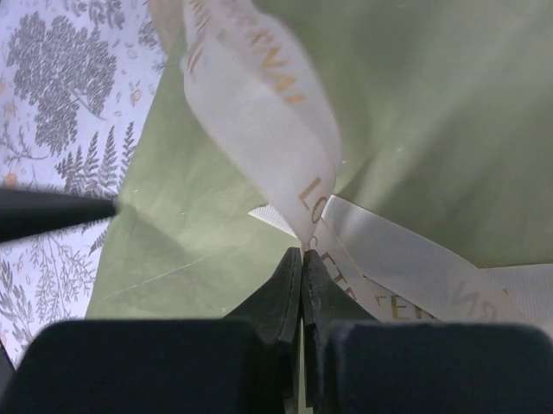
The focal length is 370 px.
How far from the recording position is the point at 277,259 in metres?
0.158

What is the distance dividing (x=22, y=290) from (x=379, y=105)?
32.5cm

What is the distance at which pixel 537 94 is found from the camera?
0.111 metres

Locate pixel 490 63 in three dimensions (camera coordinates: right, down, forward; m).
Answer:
(0.070, -0.047, 0.117)

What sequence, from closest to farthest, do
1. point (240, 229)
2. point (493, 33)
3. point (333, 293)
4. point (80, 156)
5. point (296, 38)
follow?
point (333, 293), point (493, 33), point (296, 38), point (240, 229), point (80, 156)

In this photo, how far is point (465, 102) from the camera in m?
0.123

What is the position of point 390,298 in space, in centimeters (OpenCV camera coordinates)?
(4.2, 3.4, 13.3)

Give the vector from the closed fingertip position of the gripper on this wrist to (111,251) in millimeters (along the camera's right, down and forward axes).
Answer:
(-99, 4, 58)

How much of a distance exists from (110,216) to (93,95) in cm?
21.3

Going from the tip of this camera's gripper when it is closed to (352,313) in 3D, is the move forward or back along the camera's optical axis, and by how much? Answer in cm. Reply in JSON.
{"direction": "back", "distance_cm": 6.6}

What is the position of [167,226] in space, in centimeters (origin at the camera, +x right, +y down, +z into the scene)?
(-5.5, 1.0, 19.4)

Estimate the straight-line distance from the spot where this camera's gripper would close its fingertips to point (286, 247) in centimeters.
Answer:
1.0

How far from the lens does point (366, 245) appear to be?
0.139m

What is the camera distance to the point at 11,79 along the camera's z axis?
0.351 m

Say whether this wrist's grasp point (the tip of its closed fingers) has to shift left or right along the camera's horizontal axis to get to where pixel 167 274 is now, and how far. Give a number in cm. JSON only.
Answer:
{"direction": "left", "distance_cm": 6.4}

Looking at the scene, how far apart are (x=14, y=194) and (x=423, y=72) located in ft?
0.431

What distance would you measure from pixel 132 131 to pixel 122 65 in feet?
0.171

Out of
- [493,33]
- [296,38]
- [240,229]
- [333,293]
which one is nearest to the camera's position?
[333,293]

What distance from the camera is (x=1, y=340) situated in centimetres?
33.0

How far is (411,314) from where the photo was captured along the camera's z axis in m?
0.129

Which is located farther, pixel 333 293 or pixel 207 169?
pixel 207 169

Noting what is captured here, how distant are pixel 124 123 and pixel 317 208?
0.193 metres

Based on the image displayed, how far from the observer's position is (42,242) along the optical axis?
0.312 m

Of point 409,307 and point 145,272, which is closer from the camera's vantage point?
point 409,307

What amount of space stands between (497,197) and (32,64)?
377mm

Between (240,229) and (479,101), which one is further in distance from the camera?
(240,229)

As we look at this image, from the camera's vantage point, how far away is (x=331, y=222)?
14.7cm
